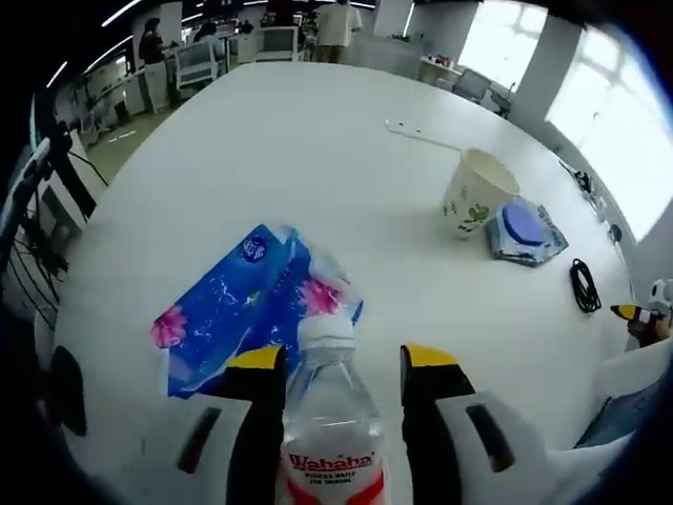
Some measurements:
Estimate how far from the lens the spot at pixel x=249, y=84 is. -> Roughly 40 cm
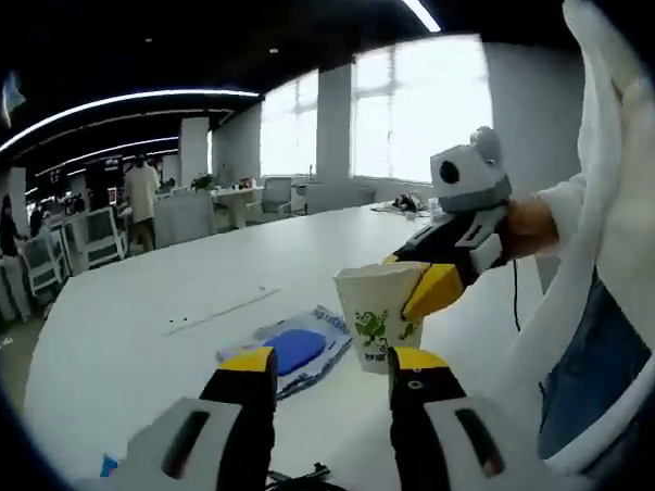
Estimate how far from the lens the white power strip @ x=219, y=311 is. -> Roughly 43 cm
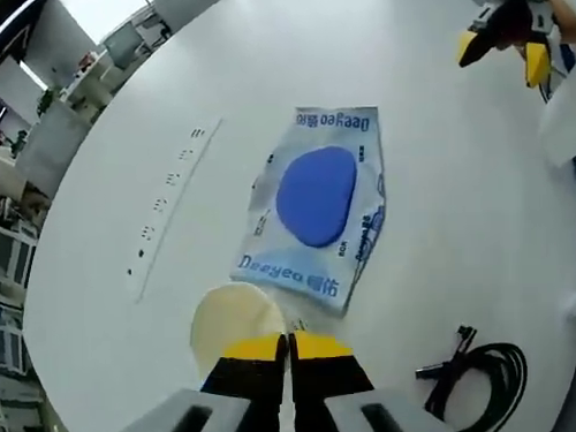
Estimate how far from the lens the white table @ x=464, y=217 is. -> Roughly 20 cm
